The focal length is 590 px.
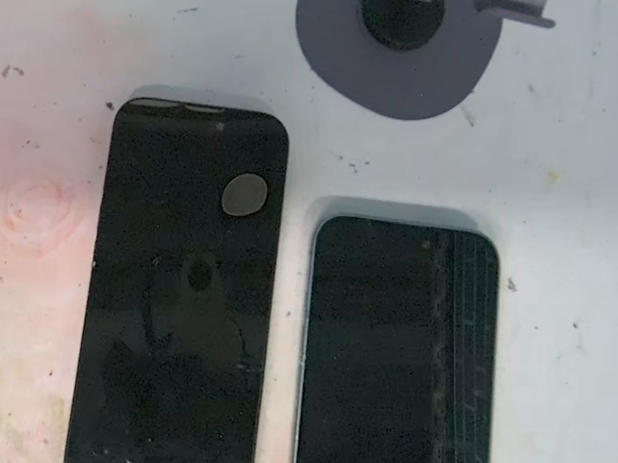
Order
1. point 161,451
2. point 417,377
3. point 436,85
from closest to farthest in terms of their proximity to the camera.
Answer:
point 161,451 → point 417,377 → point 436,85

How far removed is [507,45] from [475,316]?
10.9cm

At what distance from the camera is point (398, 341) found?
24.7 centimetres

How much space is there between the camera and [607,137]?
0.922 ft

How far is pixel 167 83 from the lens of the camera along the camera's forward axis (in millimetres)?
243

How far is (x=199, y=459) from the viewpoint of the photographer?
22.7 cm

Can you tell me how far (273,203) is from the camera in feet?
0.791

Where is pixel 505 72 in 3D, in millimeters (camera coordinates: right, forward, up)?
(79, 275, 64)

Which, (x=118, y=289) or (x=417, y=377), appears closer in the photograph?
(x=118, y=289)

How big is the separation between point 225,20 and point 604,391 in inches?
8.05

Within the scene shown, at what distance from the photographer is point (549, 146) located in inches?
10.85

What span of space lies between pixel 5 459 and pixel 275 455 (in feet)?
0.348

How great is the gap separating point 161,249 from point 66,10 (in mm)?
108

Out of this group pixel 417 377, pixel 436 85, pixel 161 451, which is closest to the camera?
pixel 161 451

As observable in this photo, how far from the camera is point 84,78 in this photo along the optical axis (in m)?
0.236

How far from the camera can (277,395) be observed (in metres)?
0.242

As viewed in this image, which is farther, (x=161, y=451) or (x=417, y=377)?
(x=417, y=377)

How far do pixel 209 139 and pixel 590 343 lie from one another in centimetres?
16.7

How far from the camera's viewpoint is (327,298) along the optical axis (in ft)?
0.795

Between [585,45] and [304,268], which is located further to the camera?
[585,45]

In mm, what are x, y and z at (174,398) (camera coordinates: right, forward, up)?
(-53, 226, -60)

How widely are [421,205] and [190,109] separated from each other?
0.333ft

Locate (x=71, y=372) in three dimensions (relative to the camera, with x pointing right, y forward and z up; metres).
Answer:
(-0.095, 0.225, -0.053)
